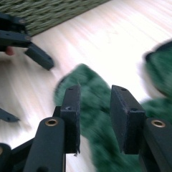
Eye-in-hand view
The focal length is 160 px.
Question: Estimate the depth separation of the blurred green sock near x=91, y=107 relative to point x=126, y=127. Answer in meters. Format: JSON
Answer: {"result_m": 0.084}

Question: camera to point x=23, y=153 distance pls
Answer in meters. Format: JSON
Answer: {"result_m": 0.061}

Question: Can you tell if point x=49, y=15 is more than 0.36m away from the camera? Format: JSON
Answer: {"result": false}

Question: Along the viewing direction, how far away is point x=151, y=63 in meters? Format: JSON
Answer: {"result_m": 0.176}

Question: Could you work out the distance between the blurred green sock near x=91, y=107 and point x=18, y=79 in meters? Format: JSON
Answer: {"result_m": 0.124}

